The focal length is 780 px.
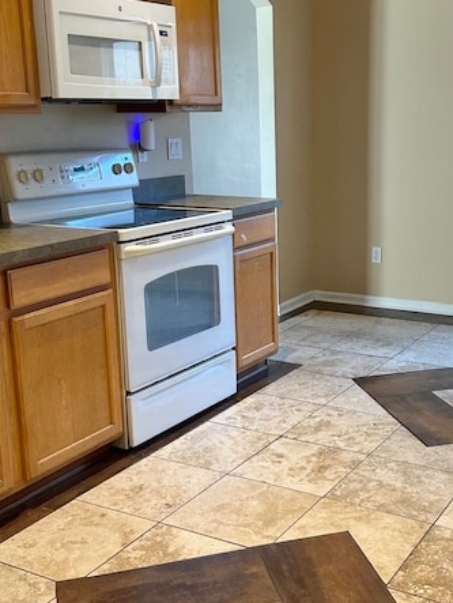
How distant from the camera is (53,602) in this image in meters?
2.19

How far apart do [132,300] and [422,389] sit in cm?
152

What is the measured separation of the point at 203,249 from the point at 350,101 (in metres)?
2.25

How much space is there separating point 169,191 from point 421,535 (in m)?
2.25

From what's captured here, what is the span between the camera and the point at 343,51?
16.5ft

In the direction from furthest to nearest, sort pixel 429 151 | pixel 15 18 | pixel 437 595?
pixel 429 151
pixel 15 18
pixel 437 595

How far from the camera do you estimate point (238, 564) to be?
2316 mm

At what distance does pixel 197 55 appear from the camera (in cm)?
368

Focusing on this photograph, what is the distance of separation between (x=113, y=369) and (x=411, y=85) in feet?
9.56

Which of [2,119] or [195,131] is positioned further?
[195,131]

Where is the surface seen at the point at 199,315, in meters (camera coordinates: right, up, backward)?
(-0.11, -0.06, -3.38)

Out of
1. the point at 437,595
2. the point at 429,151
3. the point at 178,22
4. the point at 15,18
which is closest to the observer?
the point at 437,595

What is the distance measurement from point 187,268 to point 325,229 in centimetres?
230

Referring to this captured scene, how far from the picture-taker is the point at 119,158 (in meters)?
3.55

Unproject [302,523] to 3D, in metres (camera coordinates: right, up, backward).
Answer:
(0.25, -0.72, -2.52)

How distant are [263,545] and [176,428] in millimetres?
1024

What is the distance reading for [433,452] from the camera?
300 centimetres

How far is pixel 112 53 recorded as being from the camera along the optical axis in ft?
10.2

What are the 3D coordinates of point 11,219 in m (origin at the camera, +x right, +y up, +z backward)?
(-0.83, 0.32, -3.11)

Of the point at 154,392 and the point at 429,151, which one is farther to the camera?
the point at 429,151

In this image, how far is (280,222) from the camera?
16.4 ft

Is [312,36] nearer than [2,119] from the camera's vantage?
No

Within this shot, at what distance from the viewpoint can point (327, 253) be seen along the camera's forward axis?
5.40 metres
